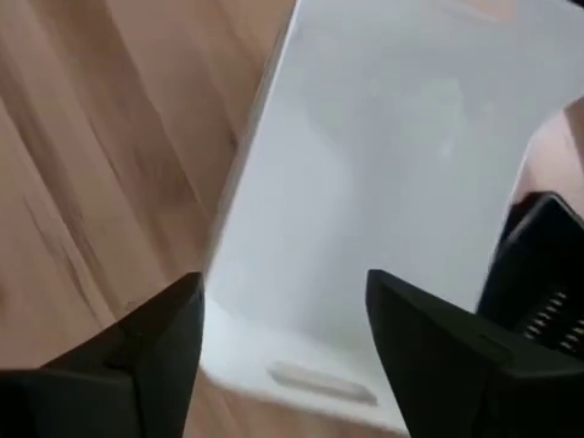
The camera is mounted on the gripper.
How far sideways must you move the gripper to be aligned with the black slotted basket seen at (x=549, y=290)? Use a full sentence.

Relative to the jaws, the side-to-side position of the black slotted basket seen at (x=549, y=290) is 225 mm right.

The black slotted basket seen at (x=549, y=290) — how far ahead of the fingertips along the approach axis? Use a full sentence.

Looking down the gripper's axis, the fingertips are behind the black slotted basket seen at (x=549, y=290) by 172 mm.

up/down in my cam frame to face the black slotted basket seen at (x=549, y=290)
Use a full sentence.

In the wrist camera image, pointing straight at the black slotted basket seen at (x=549, y=290) requires the gripper to move down.

